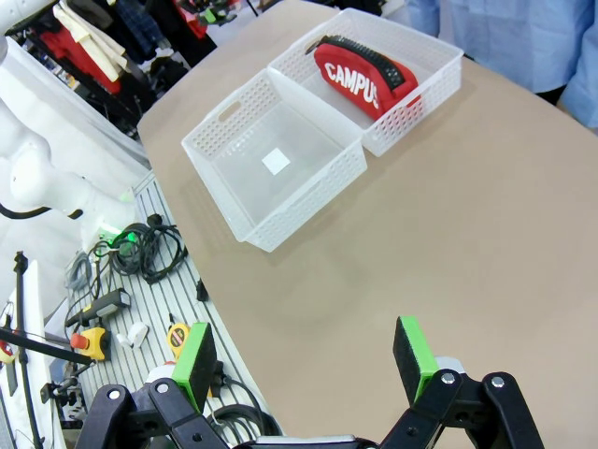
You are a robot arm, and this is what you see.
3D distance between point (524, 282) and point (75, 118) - 2.134 metres.
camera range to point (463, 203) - 0.403 metres.
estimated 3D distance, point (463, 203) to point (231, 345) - 0.475 metres.
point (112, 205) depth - 0.868 metres.
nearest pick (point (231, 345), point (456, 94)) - Point (456, 94).
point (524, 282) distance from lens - 0.330 metres.
